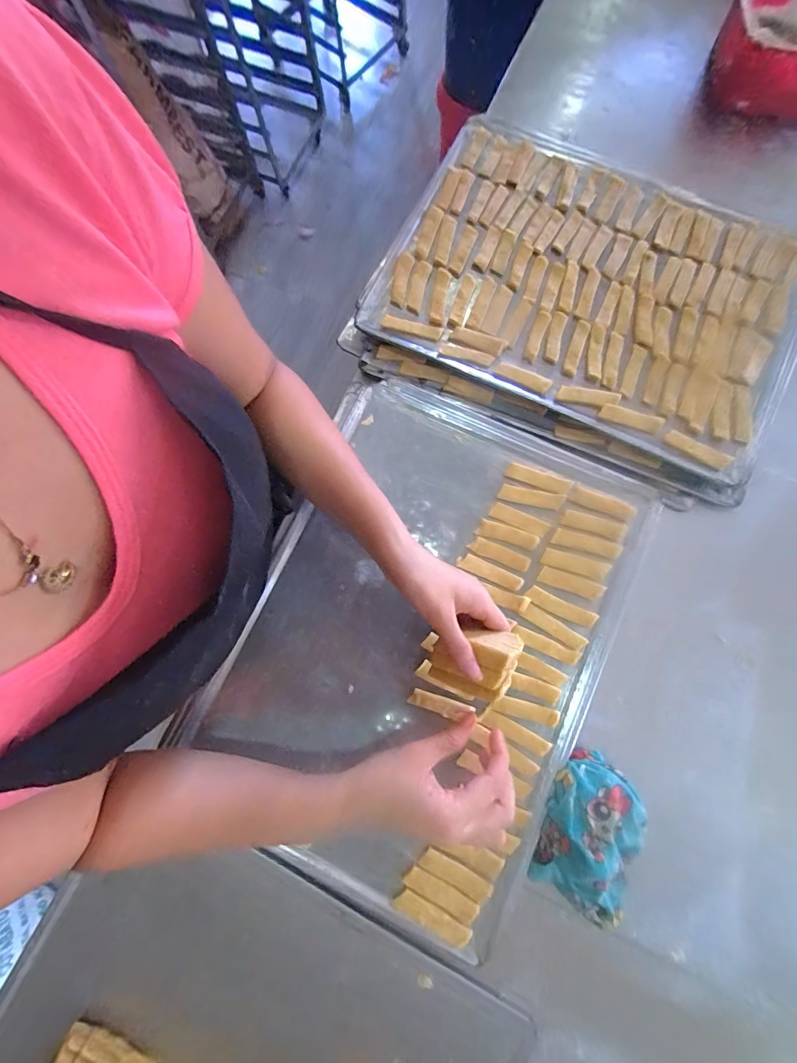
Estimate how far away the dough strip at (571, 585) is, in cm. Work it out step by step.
Endpoints: (539, 573), (603, 594)
True size: about 6.8 cm
Apparent size = sqrt((603 - 539)^2 + (594 - 573)^2) = 67 px
Focal length: about 400 px
Depth = focal length * true size / apparent size = 400 * 6.8 / 67 = 40.6 cm
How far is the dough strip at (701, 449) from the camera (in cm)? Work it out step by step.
Endpoints: (664, 435), (728, 465)
True size: about 7.5 cm
Apparent size = sqrt((728 - 664)^2 + (465 - 435)^2) = 71 px
Depth = focal length * true size / apparent size = 400 * 7.5 / 71 = 42.3 cm
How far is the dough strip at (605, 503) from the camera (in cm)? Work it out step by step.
Endpoints: (570, 491), (633, 515)
True size: about 6.9 cm
Apparent size = sqrt((633 - 570)^2 + (515 - 491)^2) = 67 px
Depth = focal length * true size / apparent size = 400 * 6.9 / 67 = 41.2 cm
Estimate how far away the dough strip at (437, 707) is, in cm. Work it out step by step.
Endpoints: (413, 690), (474, 714)
True size: about 6.3 cm
Apparent size = sqrt((474 - 413)^2 + (714 - 690)^2) = 66 px
Depth = focal length * true size / apparent size = 400 * 6.3 / 66 = 38.2 cm
